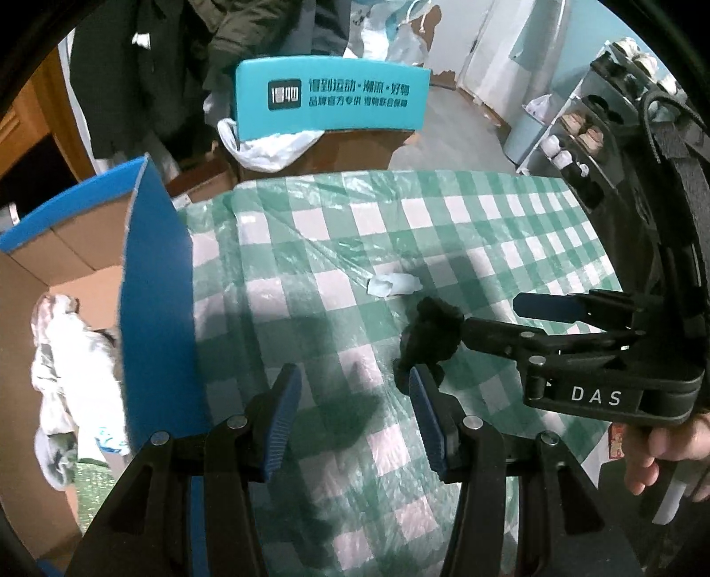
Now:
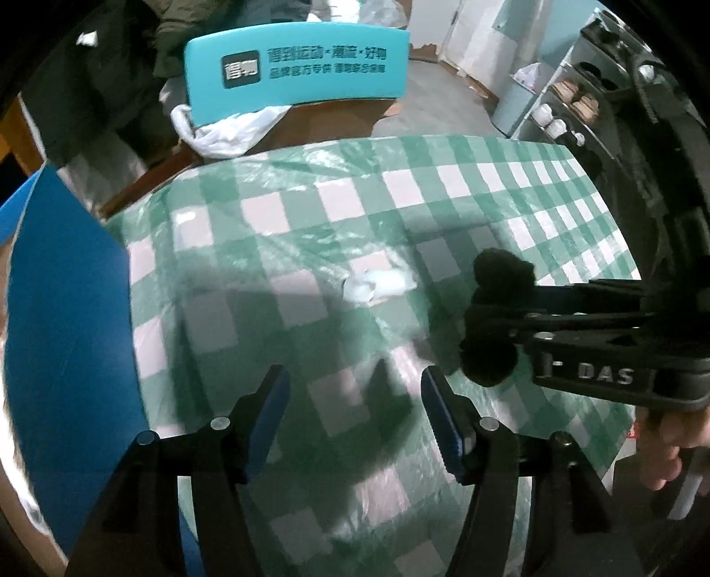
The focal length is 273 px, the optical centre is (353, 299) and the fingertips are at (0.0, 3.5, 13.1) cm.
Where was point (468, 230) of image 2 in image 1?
[466, 249]
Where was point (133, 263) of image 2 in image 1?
[196, 250]
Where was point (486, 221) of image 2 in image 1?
[481, 243]
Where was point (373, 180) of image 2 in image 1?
[394, 205]
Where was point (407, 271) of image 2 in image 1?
[416, 277]
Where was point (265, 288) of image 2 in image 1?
[310, 279]
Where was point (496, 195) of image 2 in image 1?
[492, 223]
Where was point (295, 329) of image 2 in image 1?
[332, 311]
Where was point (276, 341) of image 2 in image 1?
[316, 319]
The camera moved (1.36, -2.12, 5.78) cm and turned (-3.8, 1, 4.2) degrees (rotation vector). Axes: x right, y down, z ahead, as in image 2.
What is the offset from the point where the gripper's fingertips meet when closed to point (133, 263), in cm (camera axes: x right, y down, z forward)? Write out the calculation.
In image 1: (196, 250)
Lens distortion: too large to triangulate
Estimated depth ≈ 15.2 cm
Right of the camera ≈ -16.3 cm
Down from the camera ≈ -2.7 cm
Offset = (right, down, depth) − fingertips = (-16.3, -2.7, 15.2) − (0.0, 3.5, 13.1) = (-16.3, -6.2, 2.1) cm
If I closed now, would that point be between the fingertips? no
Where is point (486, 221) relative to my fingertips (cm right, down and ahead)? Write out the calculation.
In image 1: (481, 243)
Lens distortion: significant, but it mostly cancels in the depth
With the camera's turn undone = (481, 243) rotated by (3.8, -1, -4.2) degrees = (472, 215)
Disparity in x = 472 − 486 = -14 px
Pixels from centre = 472 − 353 = 119 px
Depth = (focal length × move right − pixels from centre × move ahead) / disparity = (273 × 1.36 − 119 × 5.78) / (-14) = (371.28 − 687.82) / (-14) = -316.54 / (-14) = 22.6 cm
Right of the camera ≈ 12.4 cm
Down from the camera ≈ -7.3 cm
Offset = (right, down, depth) − fingertips = (12.4, -7.3, 22.6) − (0.0, 3.5, 13.1) = (12.4, -10.8, 9.5) cm
If I closed now, would that point be between the fingertips? no
